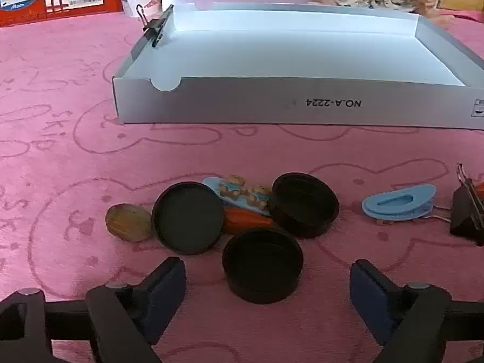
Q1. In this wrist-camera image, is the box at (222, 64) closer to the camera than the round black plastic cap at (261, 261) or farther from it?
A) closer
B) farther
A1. B) farther

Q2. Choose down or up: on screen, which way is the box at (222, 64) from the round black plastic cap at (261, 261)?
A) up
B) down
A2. A) up

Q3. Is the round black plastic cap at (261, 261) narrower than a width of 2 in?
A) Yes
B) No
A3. A) Yes

